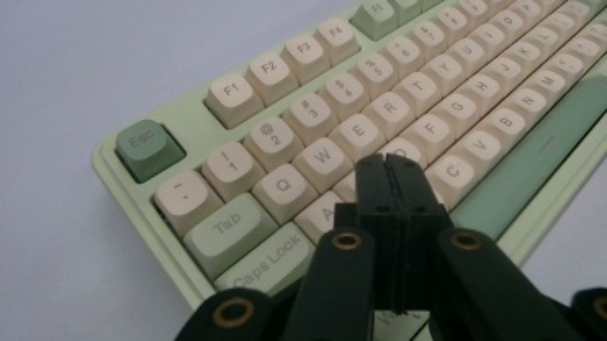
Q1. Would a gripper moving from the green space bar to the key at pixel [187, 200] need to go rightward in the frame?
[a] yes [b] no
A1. [b]

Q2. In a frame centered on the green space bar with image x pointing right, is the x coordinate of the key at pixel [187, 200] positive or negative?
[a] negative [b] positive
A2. [a]

